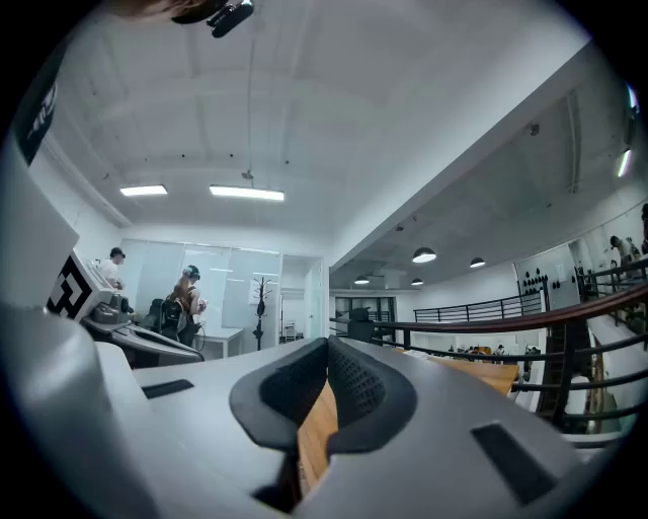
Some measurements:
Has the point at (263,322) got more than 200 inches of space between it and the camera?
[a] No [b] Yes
a
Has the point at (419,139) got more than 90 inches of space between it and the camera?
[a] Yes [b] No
b
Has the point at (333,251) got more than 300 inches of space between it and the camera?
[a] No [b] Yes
a
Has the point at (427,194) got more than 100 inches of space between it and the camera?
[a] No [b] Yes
a
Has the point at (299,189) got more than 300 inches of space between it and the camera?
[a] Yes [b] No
b
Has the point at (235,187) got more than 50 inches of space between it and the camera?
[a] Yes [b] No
a
